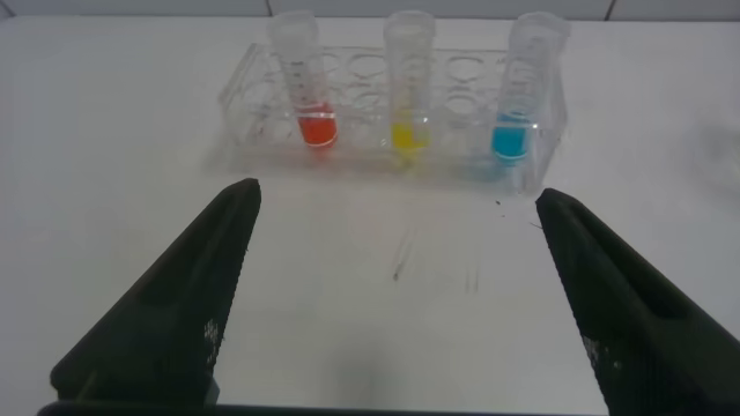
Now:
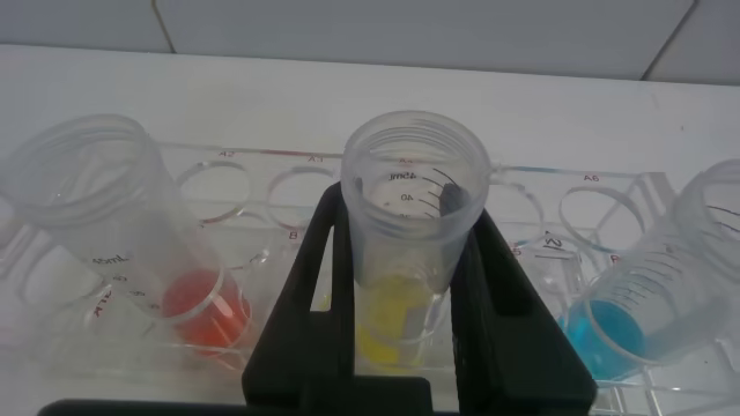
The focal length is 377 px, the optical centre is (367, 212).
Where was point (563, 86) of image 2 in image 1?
hidden
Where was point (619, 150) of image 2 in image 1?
[573, 66]
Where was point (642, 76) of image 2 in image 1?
[605, 17]
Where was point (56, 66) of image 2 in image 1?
[195, 29]
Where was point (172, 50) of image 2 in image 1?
[268, 15]
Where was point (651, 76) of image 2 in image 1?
[610, 17]
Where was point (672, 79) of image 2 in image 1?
[627, 18]
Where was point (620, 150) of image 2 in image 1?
[574, 66]
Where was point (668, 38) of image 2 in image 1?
out of view
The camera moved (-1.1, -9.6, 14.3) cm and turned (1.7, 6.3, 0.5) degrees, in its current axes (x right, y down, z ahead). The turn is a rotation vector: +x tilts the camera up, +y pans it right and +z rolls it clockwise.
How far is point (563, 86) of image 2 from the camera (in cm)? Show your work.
Match in image 1: hidden, so can't triangulate
Depth ~ 30.3 cm
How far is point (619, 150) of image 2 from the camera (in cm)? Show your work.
Match in image 1: (573, 66)
Lens distortion: small
Corrected for the turn = (573, 66) rotated by (-1.7, -6.3, -0.5) degrees = (519, 84)
Disparity in x = 519 - 619 = -100 px
Pixels from centre = 519 - 367 = 152 px
Depth = (focal length * move right - pixels from centre * move ahead) / disparity = (377 * (-1.1) - 152 * 14.3) / (-100) = (-414.7 - 2173.6) / (-100) = -2588.3 / (-100) = 25.9 cm
